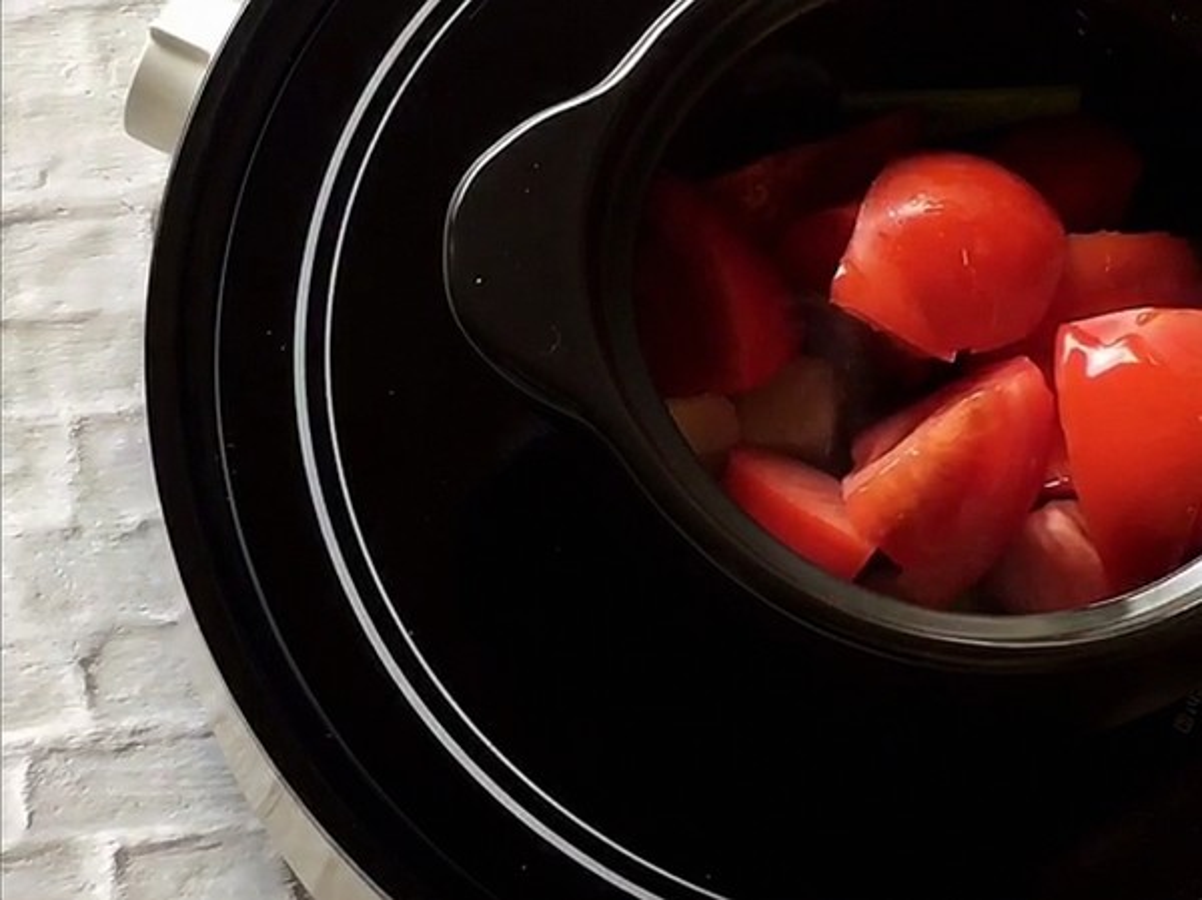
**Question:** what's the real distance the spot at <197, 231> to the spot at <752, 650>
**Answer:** 141 mm

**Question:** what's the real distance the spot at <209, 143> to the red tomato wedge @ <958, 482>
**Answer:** 166 mm

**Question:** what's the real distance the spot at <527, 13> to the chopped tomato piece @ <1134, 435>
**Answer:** 148 mm

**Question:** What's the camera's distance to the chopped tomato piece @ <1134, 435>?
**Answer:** 582 mm

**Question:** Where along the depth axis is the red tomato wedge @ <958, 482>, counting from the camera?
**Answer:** 590 mm

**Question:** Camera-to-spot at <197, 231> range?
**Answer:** 628 mm

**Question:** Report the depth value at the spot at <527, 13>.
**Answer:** 621 mm

